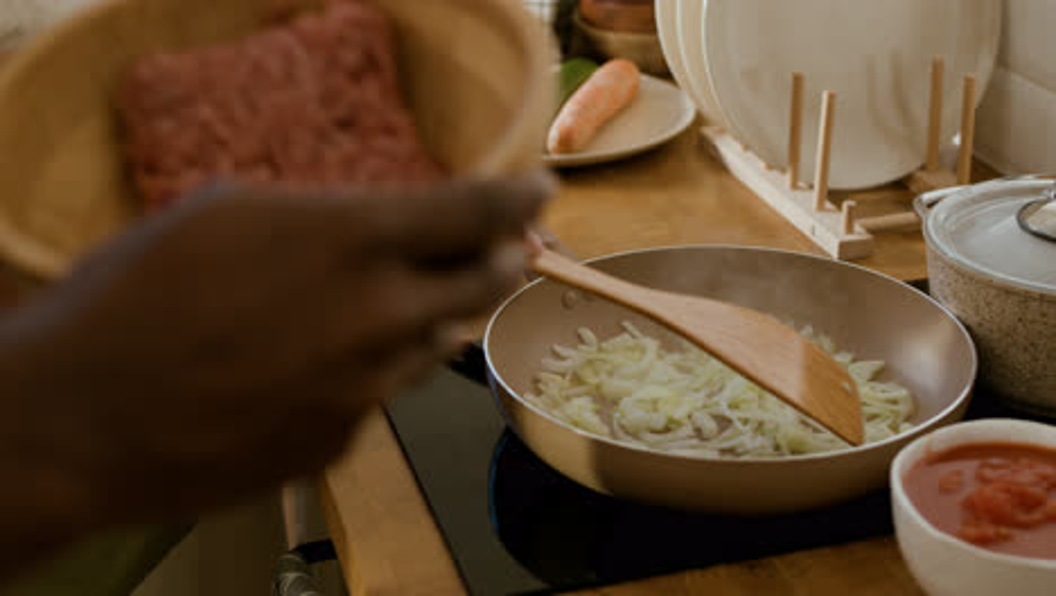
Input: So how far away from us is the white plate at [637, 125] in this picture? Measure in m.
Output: 1.56 metres.
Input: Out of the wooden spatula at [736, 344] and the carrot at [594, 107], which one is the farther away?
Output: The carrot.
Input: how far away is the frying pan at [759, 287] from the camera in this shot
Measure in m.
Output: 1.22 metres.
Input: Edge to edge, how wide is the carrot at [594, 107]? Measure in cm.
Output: 4 centimetres.
